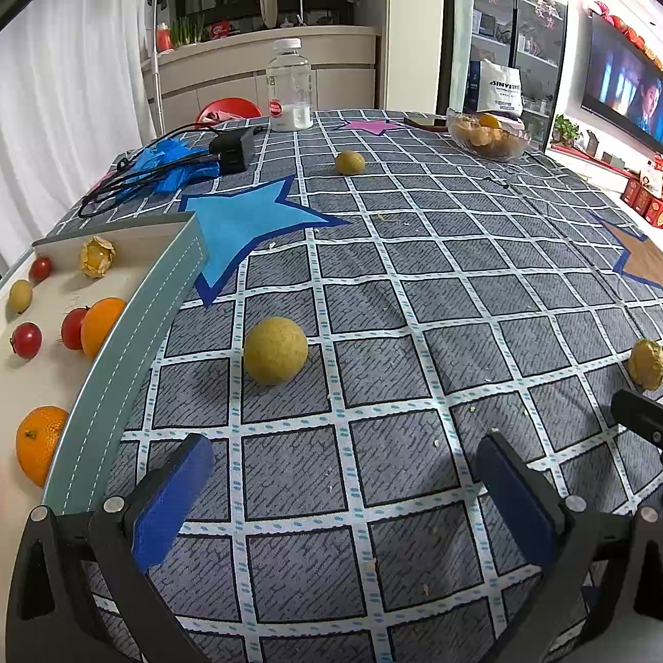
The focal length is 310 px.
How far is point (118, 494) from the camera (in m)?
0.096
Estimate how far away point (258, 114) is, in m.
1.014
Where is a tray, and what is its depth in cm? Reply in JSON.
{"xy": [92, 436], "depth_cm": 9.1}
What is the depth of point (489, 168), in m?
0.305
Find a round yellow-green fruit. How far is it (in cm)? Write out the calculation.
Pixel: (276, 351)
Opposite edges: (275, 317), (275, 384)
Size in the image = 384 - 317 = 67 px
Real size ≈ 2.6 cm
Distance from the camera = focal length · real size / size in the image = 310 · 2.6 / 67 = 12.0 cm
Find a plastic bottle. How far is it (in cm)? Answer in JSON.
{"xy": [287, 111], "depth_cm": 36.6}
